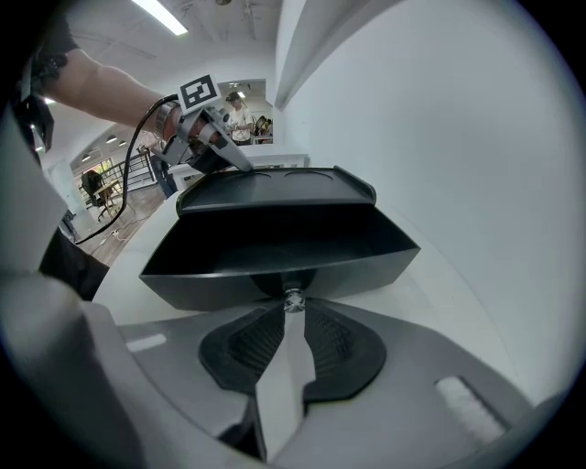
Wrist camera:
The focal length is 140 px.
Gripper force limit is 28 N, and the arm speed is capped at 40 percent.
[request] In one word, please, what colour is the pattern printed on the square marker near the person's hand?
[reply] Black
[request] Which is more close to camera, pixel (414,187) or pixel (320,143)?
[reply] Pixel (414,187)
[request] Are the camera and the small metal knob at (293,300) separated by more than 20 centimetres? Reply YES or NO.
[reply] NO
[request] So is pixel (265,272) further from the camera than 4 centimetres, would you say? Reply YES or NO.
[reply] YES
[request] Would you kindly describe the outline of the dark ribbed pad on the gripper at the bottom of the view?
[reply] Rounded, roughly oval
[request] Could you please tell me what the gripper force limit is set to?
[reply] The gripper force limit is set to 28 N.
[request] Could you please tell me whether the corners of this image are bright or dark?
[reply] The corners of the image are dark.
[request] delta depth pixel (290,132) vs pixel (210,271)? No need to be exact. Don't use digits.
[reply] One hundred forty-three centimetres
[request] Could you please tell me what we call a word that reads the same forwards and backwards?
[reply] A palindrome
